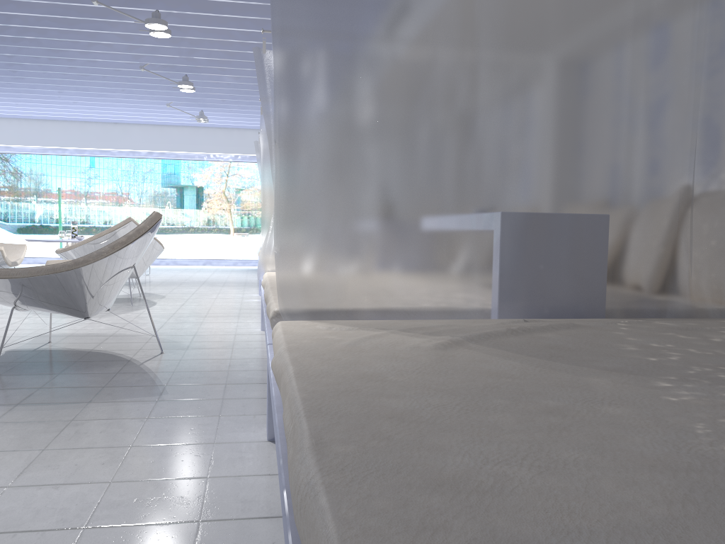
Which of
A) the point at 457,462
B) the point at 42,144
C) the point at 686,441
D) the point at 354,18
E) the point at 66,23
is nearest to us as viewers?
the point at 457,462

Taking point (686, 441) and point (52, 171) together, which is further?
point (52, 171)

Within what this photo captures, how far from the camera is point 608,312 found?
7.34 feet

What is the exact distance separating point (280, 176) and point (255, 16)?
3806mm

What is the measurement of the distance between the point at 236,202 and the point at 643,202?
11.4 m

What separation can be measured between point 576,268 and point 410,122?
77cm

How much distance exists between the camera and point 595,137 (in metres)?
2.20

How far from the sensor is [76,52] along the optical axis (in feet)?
21.9

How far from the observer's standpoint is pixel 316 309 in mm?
2007

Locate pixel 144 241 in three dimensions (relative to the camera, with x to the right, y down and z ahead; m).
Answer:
(-1.13, -0.16, 3.24)

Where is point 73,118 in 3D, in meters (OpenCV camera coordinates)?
(-4.88, -2.59, 10.62)

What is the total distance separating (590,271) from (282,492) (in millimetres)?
1620

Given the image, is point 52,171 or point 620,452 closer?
point 620,452

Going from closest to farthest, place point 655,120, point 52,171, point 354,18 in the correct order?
point 354,18 < point 655,120 < point 52,171

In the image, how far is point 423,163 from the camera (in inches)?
81.8

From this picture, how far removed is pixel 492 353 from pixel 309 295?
768 millimetres

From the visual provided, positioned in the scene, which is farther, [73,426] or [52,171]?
[52,171]

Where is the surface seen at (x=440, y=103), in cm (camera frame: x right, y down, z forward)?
(26, -56, 209)

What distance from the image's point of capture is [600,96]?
7.16 ft

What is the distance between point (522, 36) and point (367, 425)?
166cm

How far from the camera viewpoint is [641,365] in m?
1.31

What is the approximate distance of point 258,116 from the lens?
10.1 m

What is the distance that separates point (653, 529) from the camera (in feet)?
1.86
